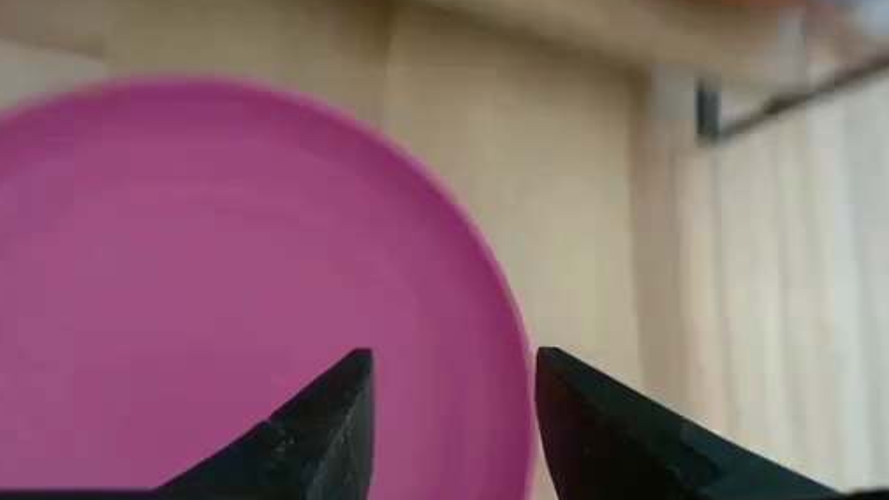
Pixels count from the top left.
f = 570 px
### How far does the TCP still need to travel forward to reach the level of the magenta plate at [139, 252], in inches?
2.9 inches

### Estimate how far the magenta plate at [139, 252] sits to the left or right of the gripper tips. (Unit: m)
left 0.095 meters

